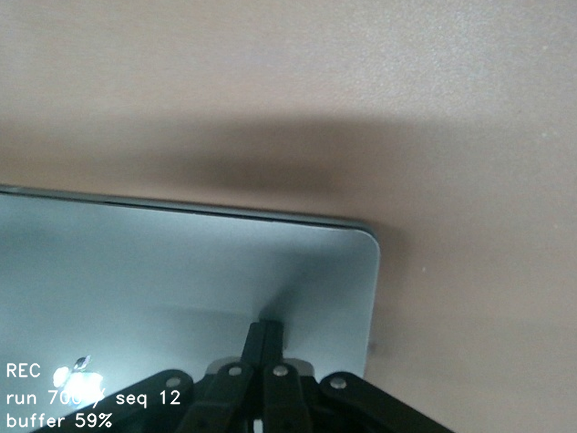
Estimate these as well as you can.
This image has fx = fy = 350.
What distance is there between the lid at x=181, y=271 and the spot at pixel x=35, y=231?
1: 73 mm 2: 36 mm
1

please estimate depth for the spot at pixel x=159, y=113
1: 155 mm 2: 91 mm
1

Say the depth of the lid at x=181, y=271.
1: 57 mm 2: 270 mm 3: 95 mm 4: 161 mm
4

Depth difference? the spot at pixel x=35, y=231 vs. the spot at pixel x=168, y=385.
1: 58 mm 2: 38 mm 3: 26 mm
1

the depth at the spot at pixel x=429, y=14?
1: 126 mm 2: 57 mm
1

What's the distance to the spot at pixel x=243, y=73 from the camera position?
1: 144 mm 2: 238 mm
1

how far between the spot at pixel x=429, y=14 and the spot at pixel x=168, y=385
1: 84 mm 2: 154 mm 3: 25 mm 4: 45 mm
2

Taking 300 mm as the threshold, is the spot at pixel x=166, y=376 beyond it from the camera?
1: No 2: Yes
1

